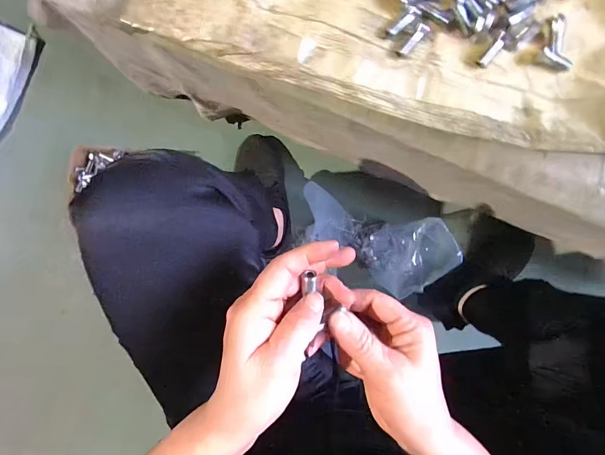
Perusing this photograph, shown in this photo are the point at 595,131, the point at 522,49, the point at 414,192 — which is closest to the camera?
the point at 595,131

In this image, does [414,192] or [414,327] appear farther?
[414,192]

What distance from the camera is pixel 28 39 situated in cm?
63.5

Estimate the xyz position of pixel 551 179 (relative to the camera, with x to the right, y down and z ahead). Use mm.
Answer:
(279, -54, 368)

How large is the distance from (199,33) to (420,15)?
8.89 inches

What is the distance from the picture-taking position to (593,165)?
1.150 feet

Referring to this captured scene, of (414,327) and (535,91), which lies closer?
(414,327)

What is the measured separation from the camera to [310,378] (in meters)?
0.270

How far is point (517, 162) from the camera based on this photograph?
35.8 cm

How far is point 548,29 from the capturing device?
341mm

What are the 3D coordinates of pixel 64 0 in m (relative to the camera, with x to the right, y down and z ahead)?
(-0.259, -0.247, 0.357)

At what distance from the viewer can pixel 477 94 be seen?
1.117 ft

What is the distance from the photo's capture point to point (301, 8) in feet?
1.095

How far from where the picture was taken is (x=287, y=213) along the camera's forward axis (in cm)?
58.7

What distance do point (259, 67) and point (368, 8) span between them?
12.6 centimetres

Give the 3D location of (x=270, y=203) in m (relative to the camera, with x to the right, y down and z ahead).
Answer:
(-0.050, -0.037, 0.517)

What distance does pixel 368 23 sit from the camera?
0.338m

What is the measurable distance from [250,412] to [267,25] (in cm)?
33.5

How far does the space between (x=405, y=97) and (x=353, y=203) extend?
334 mm

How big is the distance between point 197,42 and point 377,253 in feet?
1.499

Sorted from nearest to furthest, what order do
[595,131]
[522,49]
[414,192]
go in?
[595,131], [522,49], [414,192]

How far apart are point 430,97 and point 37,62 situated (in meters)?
0.749

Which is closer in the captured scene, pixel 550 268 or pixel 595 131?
pixel 595 131
